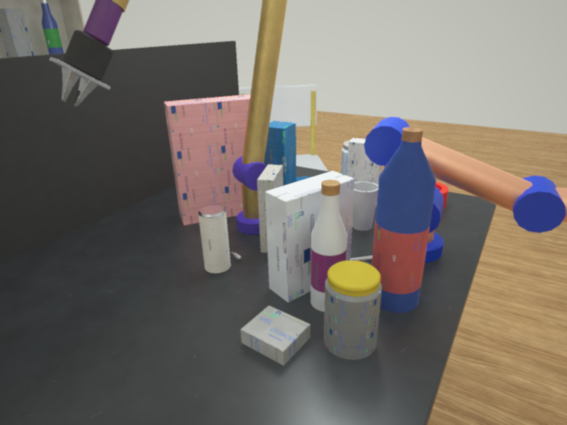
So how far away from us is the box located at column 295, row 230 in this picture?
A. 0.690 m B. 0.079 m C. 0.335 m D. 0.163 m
A.
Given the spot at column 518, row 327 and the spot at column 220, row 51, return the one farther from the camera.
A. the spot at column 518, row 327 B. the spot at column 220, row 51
A.
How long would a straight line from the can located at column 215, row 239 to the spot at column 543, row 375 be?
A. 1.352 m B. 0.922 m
A.
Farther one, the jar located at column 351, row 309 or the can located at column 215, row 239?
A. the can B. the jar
A.
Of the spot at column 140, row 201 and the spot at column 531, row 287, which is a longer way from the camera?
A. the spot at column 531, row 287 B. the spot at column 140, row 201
A.
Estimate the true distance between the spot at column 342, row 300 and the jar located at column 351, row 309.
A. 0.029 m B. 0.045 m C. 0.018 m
C.
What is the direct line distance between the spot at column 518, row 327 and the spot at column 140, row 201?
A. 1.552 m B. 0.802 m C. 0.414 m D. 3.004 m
A.
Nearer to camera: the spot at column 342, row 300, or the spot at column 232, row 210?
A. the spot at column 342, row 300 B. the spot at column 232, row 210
A.
